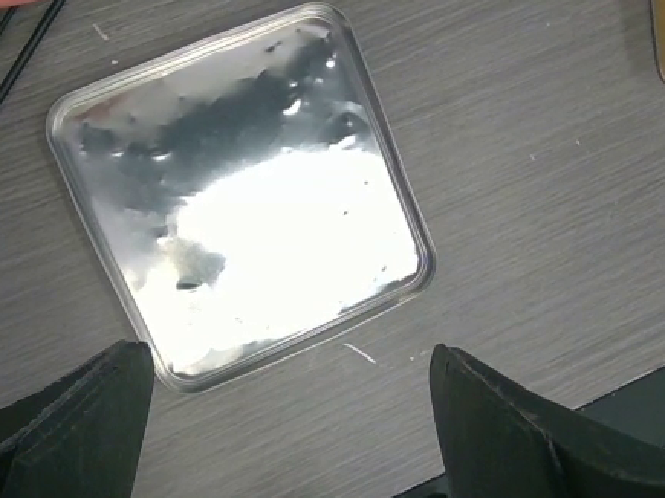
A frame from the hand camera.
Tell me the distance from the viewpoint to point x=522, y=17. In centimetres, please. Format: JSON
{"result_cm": 39.4}
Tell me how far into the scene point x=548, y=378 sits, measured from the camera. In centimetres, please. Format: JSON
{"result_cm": 41.2}
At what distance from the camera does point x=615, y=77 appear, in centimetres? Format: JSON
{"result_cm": 41.2}
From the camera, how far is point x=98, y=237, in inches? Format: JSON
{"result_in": 13.4}
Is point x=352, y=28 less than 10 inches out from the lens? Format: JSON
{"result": false}
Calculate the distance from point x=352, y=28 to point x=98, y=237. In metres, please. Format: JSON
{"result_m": 0.195}
